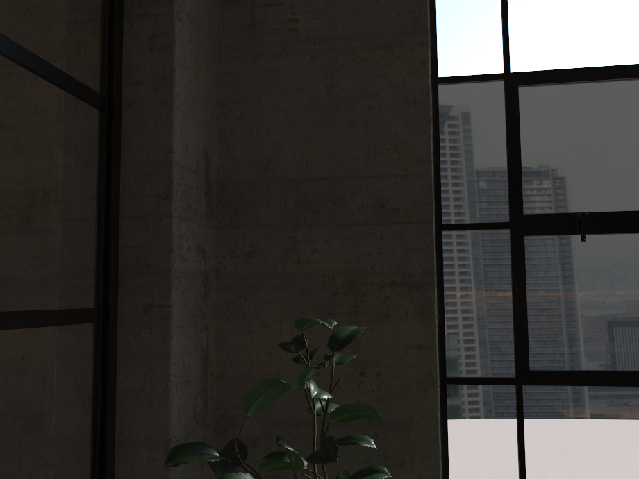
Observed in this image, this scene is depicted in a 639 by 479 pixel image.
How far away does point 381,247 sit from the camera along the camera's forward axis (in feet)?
8.25

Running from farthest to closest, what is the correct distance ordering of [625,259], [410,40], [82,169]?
[410,40] > [625,259] > [82,169]

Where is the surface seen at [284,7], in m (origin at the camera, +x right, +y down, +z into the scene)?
(-0.15, -1.01, 2.69)

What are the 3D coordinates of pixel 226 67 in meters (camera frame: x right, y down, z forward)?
(-0.41, -0.75, 2.71)

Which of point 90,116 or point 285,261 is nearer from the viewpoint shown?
point 90,116

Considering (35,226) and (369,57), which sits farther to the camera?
(369,57)

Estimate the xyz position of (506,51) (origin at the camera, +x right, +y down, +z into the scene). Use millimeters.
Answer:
(780, -786, 2562)

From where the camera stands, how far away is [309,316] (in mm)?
2542

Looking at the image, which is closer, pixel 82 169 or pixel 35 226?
pixel 35 226

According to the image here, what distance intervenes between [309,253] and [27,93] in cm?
121

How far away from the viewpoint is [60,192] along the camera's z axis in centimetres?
196

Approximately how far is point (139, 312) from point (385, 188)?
1.08 metres

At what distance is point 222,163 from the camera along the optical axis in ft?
8.76

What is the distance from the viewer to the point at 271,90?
266 centimetres

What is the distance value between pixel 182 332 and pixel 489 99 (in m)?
1.56

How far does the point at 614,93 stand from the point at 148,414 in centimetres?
218

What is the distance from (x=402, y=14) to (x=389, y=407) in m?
1.62

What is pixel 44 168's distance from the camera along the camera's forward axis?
6.15ft

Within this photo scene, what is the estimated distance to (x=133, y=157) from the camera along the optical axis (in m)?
2.27

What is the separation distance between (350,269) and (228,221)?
56 centimetres

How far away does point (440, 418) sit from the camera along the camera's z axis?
2.42 metres

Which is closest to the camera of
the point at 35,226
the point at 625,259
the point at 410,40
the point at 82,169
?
the point at 35,226

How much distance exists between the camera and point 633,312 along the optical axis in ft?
7.85
